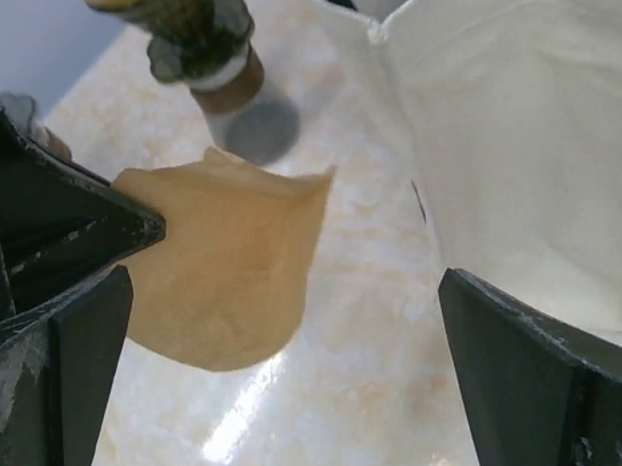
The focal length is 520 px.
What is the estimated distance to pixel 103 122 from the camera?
2.039 feet

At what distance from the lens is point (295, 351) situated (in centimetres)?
41.1

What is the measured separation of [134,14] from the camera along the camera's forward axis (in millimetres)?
342

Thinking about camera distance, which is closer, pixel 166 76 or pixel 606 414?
pixel 606 414

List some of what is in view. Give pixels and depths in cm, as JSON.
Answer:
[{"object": "filter", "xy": [226, 259], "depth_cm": 23.3}]

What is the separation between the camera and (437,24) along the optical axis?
0.645 ft

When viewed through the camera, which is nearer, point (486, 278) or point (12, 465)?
point (12, 465)

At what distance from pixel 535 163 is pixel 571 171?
0.017 meters

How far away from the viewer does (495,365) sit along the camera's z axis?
4.46 inches

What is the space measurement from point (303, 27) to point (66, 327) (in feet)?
1.776

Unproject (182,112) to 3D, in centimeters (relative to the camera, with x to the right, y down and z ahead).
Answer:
(-14.5, -13.6, 58.1)

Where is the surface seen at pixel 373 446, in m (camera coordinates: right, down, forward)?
(0.042, 0.145, 0.361)

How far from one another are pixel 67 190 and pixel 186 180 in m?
0.050

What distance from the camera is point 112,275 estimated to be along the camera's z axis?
13.6 centimetres

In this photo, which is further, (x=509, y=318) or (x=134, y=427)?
(x=134, y=427)

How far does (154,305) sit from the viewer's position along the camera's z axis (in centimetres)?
23.1

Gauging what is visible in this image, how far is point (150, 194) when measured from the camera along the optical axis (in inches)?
8.97
